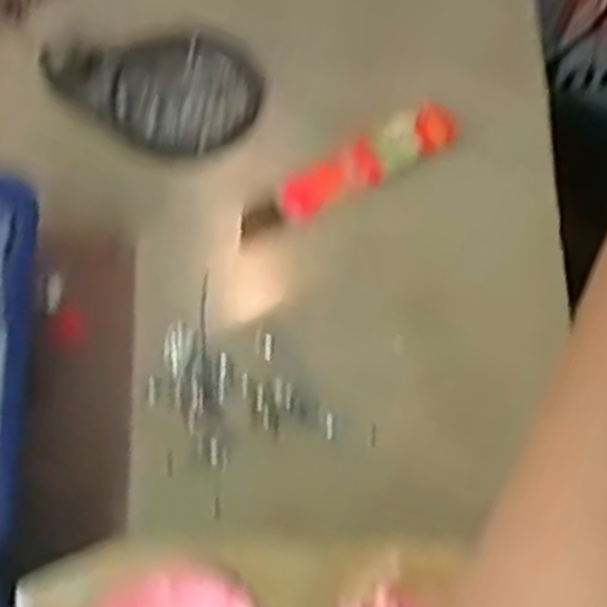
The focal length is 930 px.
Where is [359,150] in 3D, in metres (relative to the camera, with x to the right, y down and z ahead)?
(0.025, -0.065, 0.404)

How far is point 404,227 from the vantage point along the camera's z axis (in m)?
0.39

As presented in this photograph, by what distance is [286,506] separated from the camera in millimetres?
338

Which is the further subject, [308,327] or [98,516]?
[308,327]

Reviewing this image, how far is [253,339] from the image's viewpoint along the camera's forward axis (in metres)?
0.37

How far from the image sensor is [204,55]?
1.438ft

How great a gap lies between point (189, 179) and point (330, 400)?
122 millimetres

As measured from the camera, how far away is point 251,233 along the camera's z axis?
397 mm

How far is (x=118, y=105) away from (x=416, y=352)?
0.18 m

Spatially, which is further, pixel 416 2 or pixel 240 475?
pixel 416 2

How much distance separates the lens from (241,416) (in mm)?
359

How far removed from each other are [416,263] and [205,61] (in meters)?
0.14

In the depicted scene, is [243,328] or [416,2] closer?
[243,328]

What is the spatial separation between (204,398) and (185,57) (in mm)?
169

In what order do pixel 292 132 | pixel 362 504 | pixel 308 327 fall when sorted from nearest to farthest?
pixel 362 504 → pixel 308 327 → pixel 292 132

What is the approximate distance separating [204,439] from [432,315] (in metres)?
0.10

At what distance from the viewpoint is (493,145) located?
1.298ft

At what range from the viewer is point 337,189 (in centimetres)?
40.0

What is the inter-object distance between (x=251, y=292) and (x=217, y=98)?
99mm

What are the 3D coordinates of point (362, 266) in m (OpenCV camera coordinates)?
(0.025, -0.015, 0.381)

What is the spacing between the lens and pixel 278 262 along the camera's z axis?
389 millimetres

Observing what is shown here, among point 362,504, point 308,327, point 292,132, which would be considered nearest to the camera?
point 362,504

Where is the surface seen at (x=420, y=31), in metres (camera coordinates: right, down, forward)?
(0.055, -0.125, 0.435)
